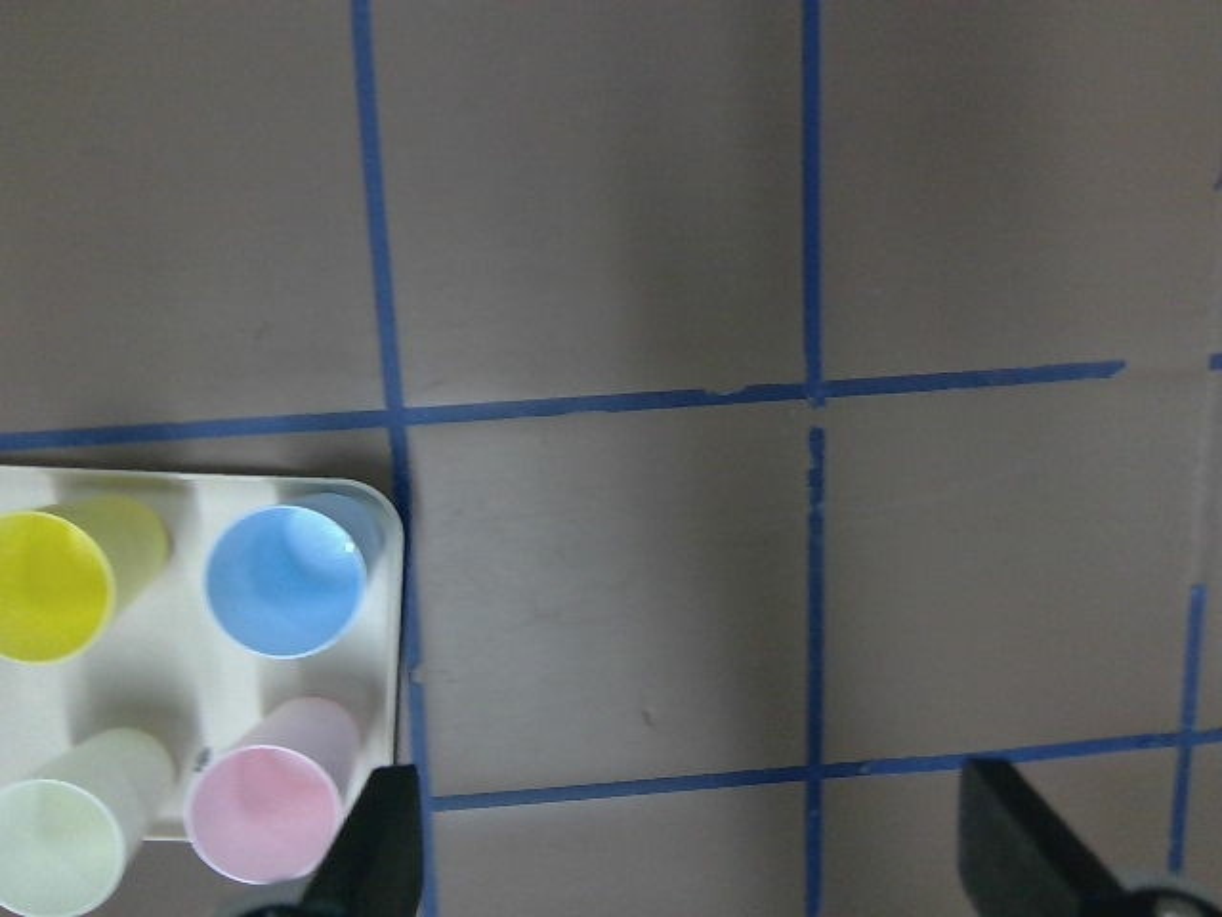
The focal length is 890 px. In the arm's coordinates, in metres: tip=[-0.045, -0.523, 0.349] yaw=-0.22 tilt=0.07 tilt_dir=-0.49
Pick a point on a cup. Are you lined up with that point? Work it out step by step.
Cup: at (62, 610)
Spot straight below the gripper: (603, 482)
Gap right in the picture ~ -0.284 m
Gap up in the picture ~ -0.052 m
Picture right, in the arm's axes = (cos(yaw), sin(yaw)) = (cos(-0.22), sin(-0.22)) = (0.976, -0.218)
Picture up, in the arm's axes = (-sin(yaw), cos(yaw)) = (0.218, 0.976)
Move = gap right * picture right + gap up * picture up = -0.284 * (0.976, -0.218) + (-0.052) * (0.218, 0.976) = (-0.289, 0.011) m
Target = tip + move = (-0.045, -0.523) + (-0.289, 0.011) = (-0.334, -0.512) m
Length of the move = sqrt((-0.289)**2 + 0.011**2) = 0.289 m
Lined up (within 0.02 m)? 0.289 >= 0.02, so no
